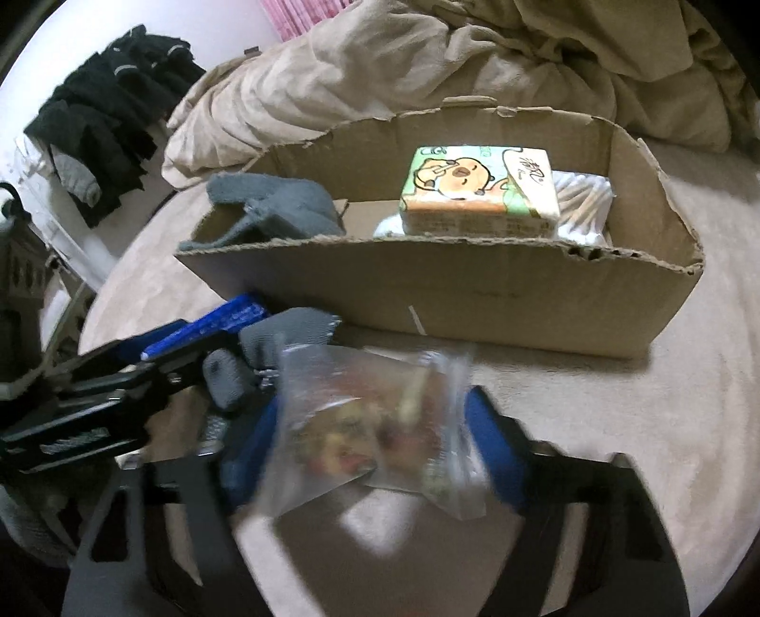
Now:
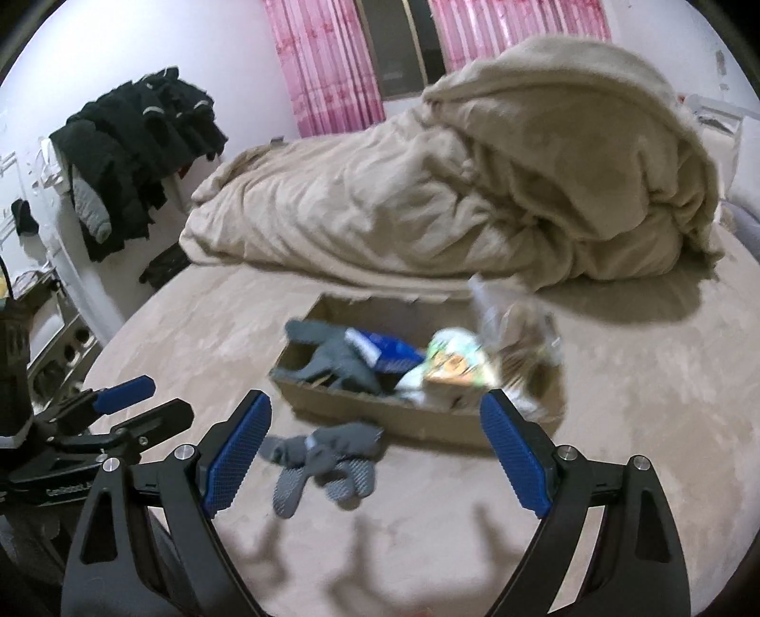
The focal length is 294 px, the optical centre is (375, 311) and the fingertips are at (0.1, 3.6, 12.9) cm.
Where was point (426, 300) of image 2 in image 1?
[412, 114]
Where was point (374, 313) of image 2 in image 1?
[340, 154]
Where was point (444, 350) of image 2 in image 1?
[442, 155]
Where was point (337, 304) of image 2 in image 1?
[289, 152]
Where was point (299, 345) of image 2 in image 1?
[227, 206]
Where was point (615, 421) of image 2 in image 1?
[729, 311]
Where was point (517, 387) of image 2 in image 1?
[587, 224]
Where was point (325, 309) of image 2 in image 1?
[273, 163]
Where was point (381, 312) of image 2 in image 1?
[350, 149]
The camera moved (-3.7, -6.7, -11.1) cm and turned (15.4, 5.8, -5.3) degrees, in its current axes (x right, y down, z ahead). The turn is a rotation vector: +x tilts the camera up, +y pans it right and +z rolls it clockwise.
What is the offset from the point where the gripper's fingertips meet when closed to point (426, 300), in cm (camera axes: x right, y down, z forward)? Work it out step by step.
Same point in image 1: (412, 114)
Lens distortion: too large to triangulate
Depth ≈ 29.5 cm
Right of the camera = (x − centre x) × depth ÷ focal length = (426 − 375) × 29.5 ÷ 294 = 5.1 cm
Down from the camera = (y − centre y) × depth ÷ focal length = (300 − 311) × 29.5 ÷ 294 = -1.1 cm
Offset = (right, down, depth) − fingertips = (5.1, -1.1, 29.5) − (0.1, 3.6, 12.9) = (5.0, -4.7, 16.6) cm
Between the fingers? no
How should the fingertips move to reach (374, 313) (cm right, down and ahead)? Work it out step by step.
Same point in image 1: (340, 154)
Lens distortion: too large to triangulate
Depth ≈ 32.6 cm
Right of the camera = (x − centre x) × depth ÷ focal length = (374 − 375) × 32.6 ÷ 294 = -0.1 cm
Down from the camera = (y − centre y) × depth ÷ focal length = (313 − 311) × 32.6 ÷ 294 = 0.2 cm
Offset = (right, down, depth) − fingertips = (-0.1, 0.2, 32.6) − (0.1, 3.6, 12.9) = (-0.2, -3.4, 19.7) cm
Between the fingers? no
